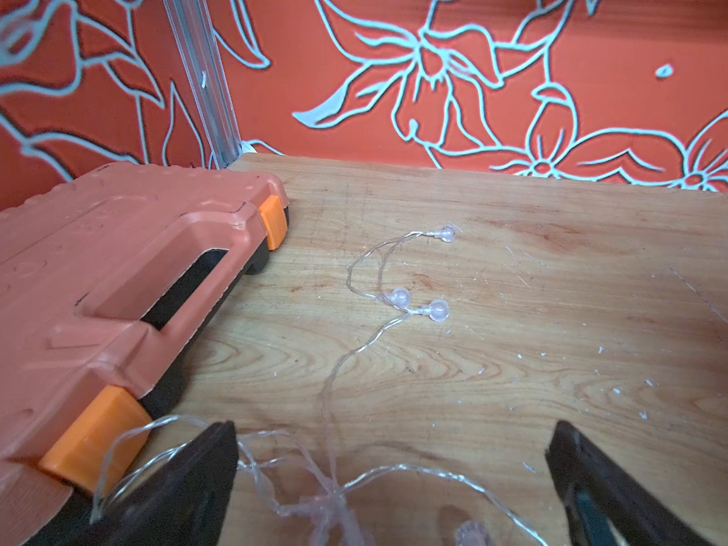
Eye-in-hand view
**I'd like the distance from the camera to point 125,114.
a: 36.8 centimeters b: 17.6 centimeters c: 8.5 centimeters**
a

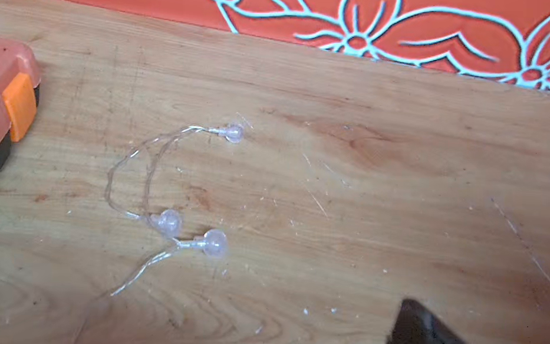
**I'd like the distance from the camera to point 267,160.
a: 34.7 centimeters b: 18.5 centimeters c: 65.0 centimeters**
a

